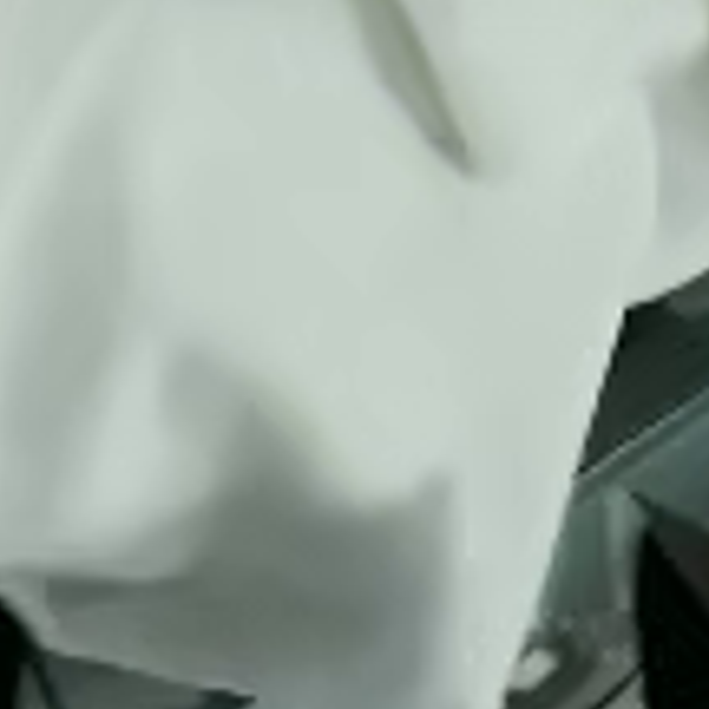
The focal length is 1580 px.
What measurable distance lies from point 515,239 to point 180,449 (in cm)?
4.9

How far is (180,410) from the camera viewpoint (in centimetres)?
15.1

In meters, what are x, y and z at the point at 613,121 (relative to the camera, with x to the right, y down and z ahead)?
(0.030, -0.027, 0.186)

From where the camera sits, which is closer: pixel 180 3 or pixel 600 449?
pixel 180 3

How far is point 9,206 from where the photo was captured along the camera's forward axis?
13.1 cm

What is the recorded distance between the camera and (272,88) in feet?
0.49

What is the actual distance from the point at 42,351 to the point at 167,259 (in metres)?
0.01

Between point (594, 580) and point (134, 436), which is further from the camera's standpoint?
point (594, 580)

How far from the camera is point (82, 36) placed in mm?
129

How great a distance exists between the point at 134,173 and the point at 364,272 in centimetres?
3.3

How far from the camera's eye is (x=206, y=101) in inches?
5.59

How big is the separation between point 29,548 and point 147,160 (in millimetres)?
37

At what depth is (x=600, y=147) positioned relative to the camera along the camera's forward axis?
0.605 feet

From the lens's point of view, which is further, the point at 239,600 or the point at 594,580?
the point at 594,580

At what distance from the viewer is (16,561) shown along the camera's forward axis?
14.4 centimetres

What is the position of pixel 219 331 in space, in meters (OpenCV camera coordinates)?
(-0.013, -0.002, 0.150)

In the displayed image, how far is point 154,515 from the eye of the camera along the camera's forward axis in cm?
15.3

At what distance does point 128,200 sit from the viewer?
138mm

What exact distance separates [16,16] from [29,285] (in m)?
0.03

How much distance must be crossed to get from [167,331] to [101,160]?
19mm

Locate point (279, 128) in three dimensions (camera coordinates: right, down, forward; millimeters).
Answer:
(-7, -22, 150)
